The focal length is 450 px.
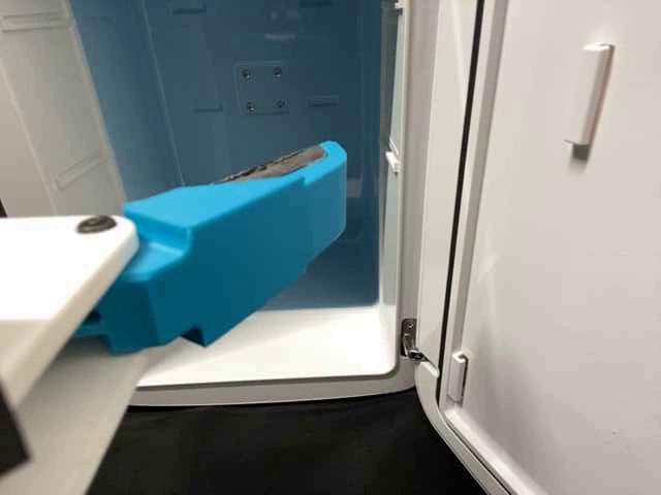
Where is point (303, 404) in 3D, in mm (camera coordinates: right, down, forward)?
(-18, 124, 355)

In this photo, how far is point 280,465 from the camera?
1.026 ft

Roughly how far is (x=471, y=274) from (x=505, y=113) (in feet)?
0.294

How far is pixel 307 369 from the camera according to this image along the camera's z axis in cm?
35.1

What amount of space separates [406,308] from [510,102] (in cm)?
15.8

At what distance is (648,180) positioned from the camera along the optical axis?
6.14 inches

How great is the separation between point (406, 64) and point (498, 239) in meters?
0.105

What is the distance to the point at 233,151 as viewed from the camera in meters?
0.470

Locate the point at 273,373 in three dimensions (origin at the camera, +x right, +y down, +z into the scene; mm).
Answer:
(-41, 98, 350)

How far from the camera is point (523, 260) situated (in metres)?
0.216

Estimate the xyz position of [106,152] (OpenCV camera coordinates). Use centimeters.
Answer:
(-16.0, -7.1, 33.2)

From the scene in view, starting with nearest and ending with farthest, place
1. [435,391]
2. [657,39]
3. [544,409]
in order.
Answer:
[657,39]
[544,409]
[435,391]

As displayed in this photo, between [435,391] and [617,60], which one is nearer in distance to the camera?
[617,60]

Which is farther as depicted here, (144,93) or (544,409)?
(144,93)

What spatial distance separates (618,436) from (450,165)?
0.144 m

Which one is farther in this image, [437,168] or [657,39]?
[437,168]

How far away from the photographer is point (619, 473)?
196 millimetres

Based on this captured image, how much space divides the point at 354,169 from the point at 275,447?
28.2 centimetres

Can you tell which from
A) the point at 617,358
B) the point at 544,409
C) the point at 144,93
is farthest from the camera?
the point at 144,93

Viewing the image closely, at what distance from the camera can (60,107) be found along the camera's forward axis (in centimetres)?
28.0

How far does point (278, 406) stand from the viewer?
355 mm

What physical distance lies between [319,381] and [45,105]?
257 mm

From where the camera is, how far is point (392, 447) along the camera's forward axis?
0.318m
